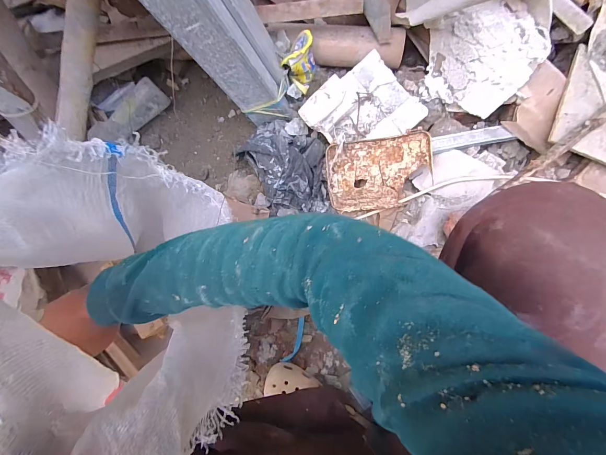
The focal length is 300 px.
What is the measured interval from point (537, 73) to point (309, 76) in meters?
0.40

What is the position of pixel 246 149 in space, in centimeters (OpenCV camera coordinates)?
(-10.5, -14.7, 56.9)

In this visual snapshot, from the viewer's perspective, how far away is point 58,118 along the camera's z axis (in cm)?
46.2

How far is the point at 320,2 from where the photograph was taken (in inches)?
20.40

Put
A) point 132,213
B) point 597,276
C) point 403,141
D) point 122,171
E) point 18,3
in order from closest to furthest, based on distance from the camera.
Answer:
point 597,276 < point 122,171 < point 132,213 < point 403,141 < point 18,3

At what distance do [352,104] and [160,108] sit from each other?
411mm

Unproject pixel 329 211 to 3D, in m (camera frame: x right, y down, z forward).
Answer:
(0.056, -0.034, 0.628)

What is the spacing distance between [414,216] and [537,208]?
406mm

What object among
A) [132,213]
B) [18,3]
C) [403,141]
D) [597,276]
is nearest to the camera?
[597,276]

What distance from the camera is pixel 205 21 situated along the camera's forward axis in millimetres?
406

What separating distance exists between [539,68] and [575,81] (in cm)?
6.9

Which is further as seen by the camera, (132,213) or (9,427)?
(132,213)

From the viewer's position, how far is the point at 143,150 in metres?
0.33

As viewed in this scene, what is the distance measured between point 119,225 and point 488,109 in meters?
0.66

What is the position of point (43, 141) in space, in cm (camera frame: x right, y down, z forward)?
(-24.3, -8.0, 28.5)

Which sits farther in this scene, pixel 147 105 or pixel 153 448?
pixel 147 105

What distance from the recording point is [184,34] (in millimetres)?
420

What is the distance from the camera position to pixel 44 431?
0.17 meters

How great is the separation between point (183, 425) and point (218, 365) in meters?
0.07

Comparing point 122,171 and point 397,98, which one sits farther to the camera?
point 397,98

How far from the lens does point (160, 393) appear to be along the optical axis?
0.23 m

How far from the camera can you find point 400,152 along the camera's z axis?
56.2 cm

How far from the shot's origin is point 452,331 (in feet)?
0.47
